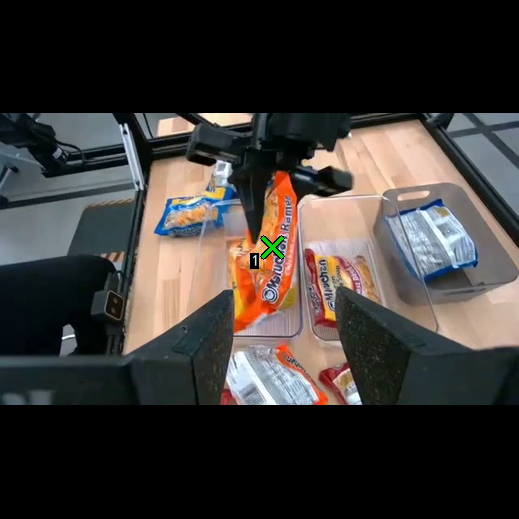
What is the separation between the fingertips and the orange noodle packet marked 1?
0.128 meters

